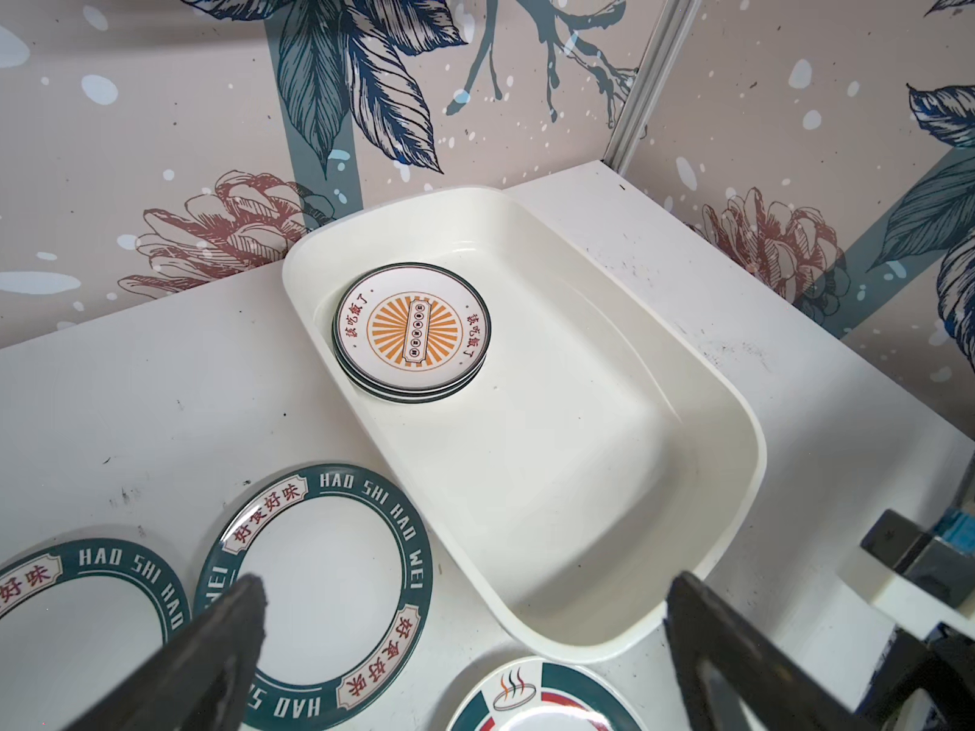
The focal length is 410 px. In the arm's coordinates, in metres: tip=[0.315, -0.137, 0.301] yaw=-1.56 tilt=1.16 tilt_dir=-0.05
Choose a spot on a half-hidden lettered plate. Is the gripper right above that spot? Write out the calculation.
Half-hidden lettered plate: pixel (537, 694)
Spot straight below the gripper: (413, 684)
Offset right in the image ≈ 0.095 m
Offset up in the image ≈ -0.007 m
Image right, in the arm's axes = (cos(yaw), sin(yaw)) = (cos(-1.56), sin(-1.56)) = (0.011, -1.000)
Image up, in the arm's axes = (-sin(yaw), cos(yaw)) = (1.000, 0.011)
Move = offset right × image right + offset up × image up = 0.095 × (0.011, -1.000) + (-0.007) × (1.000, 0.011) = (-0.006, -0.095) m
Goal = tip + move = (0.315, -0.137) + (-0.006, -0.095) = (0.309, -0.232) m
Distance to move = √((-0.006)² + (-0.095)²) = 0.095 m
Lined up (within 0.02 m)? 0.095 ≥ 0.02, so no
